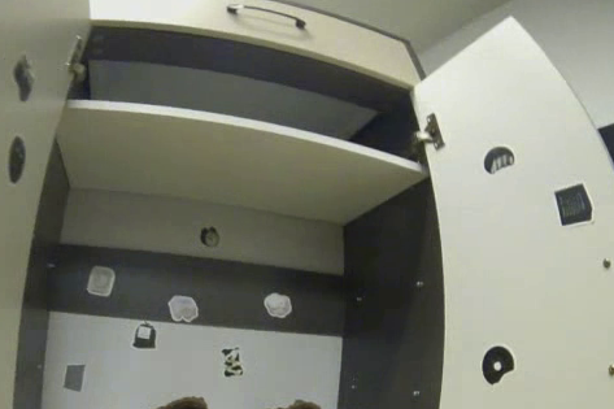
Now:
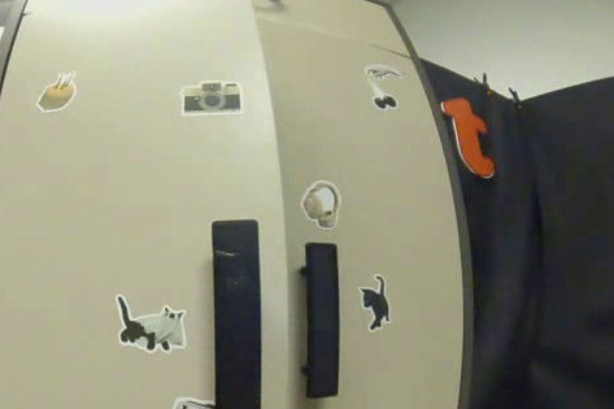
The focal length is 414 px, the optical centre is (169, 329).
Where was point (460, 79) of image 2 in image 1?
hidden
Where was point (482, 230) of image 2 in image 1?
hidden
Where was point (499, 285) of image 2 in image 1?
hidden
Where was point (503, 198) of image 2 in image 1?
hidden
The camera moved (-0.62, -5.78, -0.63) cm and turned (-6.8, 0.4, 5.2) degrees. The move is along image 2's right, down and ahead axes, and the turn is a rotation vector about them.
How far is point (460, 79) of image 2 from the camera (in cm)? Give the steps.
In image 1: hidden, so can't triangulate
Depth ≈ 67.8 cm
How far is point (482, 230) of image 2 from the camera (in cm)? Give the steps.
In image 1: hidden, so can't triangulate
Depth ≈ 73.7 cm
